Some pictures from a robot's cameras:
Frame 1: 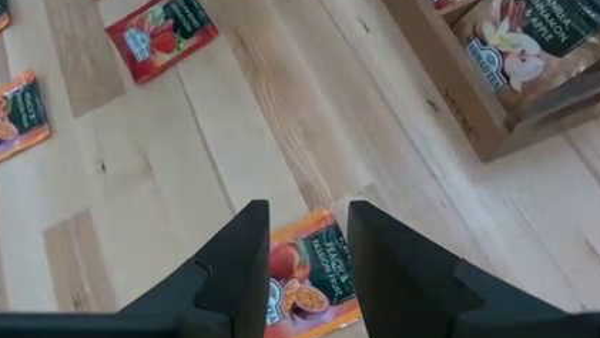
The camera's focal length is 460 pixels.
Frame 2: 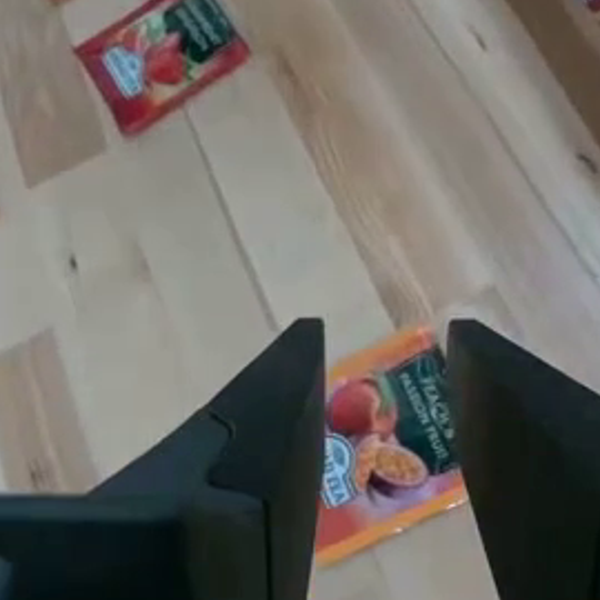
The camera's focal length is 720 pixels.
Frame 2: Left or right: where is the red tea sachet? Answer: Left.
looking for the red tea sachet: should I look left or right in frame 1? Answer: Left.
